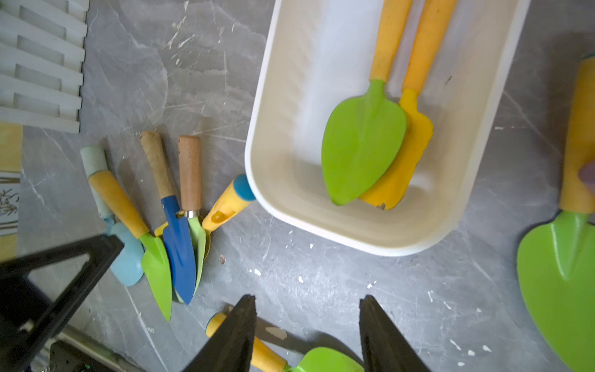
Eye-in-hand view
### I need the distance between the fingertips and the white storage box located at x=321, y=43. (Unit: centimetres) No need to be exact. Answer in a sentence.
The straight-line distance between the gripper tips and the white storage box is 23 cm.

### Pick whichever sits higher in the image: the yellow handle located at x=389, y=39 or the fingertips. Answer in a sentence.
In the image, the yellow handle located at x=389, y=39 appears higher than the fingertips.

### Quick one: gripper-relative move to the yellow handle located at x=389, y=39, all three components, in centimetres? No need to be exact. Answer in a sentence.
Getting the fingertips onto the yellow handle located at x=389, y=39 requires moving 7 cm to the right, 11 cm up and 15 cm forward.

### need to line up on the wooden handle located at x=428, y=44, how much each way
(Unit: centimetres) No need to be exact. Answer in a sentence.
To face the wooden handle located at x=428, y=44 head-on, the hand should translate 10 cm to the right and 11 cm up.

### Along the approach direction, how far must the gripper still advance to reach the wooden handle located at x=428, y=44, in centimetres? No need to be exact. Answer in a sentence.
The along-axis distance from the fingertips to the wooden handle located at x=428, y=44 works out to 14 cm.

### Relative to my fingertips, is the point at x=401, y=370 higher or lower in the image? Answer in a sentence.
In the image, the point at x=401, y=370 appears lower than the fingertips.

